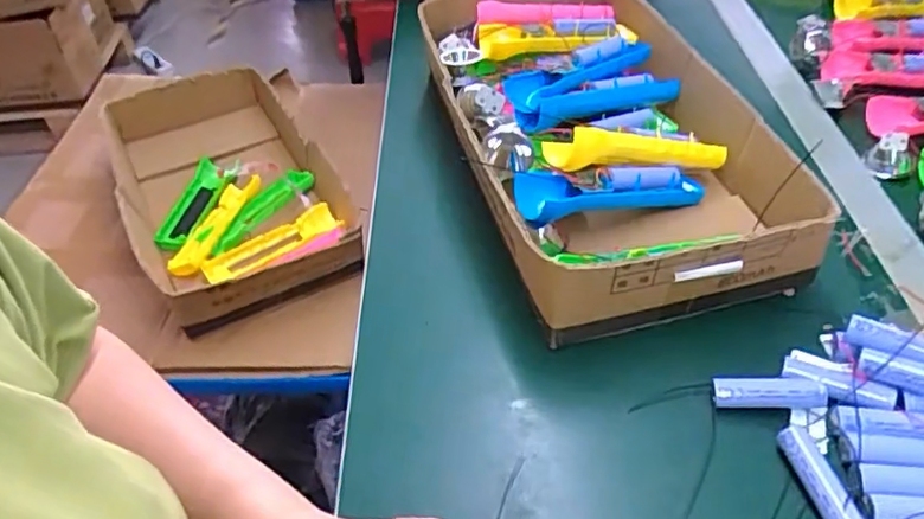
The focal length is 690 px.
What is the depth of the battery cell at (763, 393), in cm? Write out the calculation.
Edge pixels: (713, 393), (828, 393)
Physical span ≈ 7.1 cm
Span in the image = 828 - 713 = 115 px
Distance = focal length * physical span / span in the image = 690 * 7.1 / 115 = 42.6 cm
